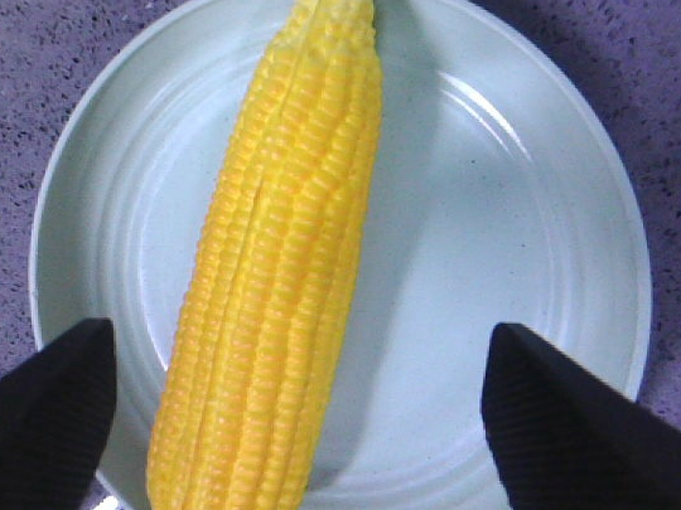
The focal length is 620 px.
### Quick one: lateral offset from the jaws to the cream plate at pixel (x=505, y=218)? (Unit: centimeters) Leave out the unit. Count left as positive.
-6.1

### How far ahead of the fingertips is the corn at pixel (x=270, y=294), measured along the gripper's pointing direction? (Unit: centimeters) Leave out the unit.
4.5

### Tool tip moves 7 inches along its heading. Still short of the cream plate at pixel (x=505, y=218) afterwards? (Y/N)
N

